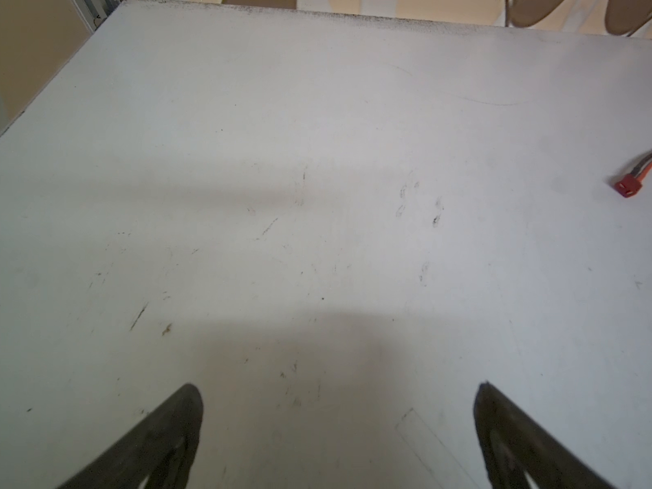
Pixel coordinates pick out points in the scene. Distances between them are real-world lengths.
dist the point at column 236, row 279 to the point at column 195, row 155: 105 mm
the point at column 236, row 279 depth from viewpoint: 161 mm
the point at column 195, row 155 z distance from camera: 209 mm
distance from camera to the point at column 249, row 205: 187 mm
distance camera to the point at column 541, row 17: 335 mm
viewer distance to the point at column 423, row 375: 136 mm
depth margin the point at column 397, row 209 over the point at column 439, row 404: 56 mm
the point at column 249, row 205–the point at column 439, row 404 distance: 155 mm
